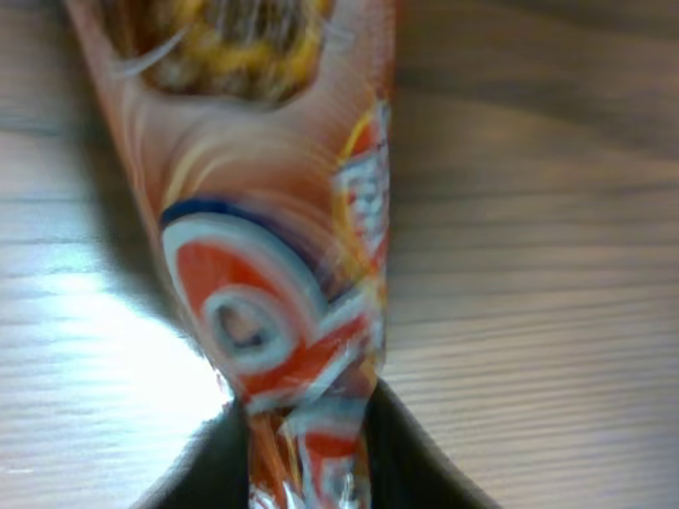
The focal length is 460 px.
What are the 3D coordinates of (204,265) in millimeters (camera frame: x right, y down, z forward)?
(-21, 2, 70)

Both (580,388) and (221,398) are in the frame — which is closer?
(221,398)

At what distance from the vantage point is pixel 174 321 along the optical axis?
9.1 cm

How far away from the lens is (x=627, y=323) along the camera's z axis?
0.395 ft

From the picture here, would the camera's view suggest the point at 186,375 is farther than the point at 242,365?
Yes

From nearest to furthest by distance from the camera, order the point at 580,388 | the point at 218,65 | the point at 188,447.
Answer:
1. the point at 218,65
2. the point at 188,447
3. the point at 580,388

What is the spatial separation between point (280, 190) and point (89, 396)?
6.7cm

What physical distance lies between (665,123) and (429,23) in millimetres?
54

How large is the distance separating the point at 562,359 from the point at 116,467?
0.114m

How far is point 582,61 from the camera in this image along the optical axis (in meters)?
0.085

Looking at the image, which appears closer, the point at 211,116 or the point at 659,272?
the point at 211,116

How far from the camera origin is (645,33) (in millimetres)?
85

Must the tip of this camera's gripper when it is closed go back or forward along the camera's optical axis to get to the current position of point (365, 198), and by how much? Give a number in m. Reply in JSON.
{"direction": "back", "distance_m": 0.023}

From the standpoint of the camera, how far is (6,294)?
0.263ft

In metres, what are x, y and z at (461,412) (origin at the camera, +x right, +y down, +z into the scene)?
(0.032, 0.041, 0.123)

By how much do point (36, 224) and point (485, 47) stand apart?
8.3 cm

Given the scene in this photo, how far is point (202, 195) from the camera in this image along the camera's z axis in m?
0.066

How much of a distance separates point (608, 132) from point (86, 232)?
0.100 metres

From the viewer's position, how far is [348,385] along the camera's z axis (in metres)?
0.079

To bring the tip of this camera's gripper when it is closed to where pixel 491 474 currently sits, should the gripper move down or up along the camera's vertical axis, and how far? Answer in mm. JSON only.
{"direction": "down", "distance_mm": 31}

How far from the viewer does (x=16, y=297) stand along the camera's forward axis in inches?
3.19

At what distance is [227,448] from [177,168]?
4.2cm

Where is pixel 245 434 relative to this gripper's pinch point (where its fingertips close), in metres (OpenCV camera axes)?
(-0.007, -0.006, -0.023)

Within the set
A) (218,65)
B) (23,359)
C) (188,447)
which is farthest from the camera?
(188,447)

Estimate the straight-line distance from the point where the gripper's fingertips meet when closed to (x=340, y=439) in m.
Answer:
0.017

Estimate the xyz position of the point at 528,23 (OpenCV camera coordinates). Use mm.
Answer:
(31, -39, 79)

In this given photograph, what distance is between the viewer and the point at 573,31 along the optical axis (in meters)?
0.082
